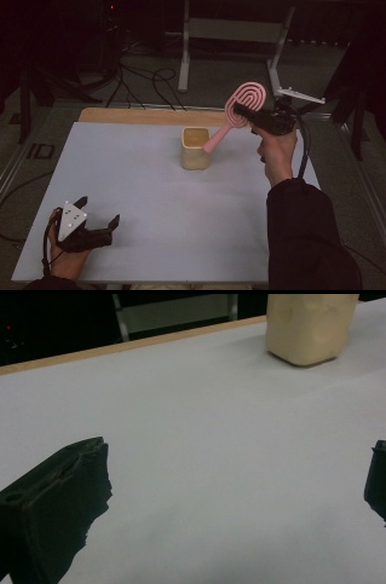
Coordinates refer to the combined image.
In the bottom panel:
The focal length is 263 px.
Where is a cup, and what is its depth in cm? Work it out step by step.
Location: (309, 327)
Edge pixels: (267, 330), (347, 330)
Size in the image = 347 - 267 = 80 px
Real size ≈ 9.7 cm
Depth = focal length * real size / size in the image = 263 * 9.7 / 80 = 31.9 cm
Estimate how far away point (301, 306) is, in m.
0.283
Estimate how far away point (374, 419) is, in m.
0.243
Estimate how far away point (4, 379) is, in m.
0.343
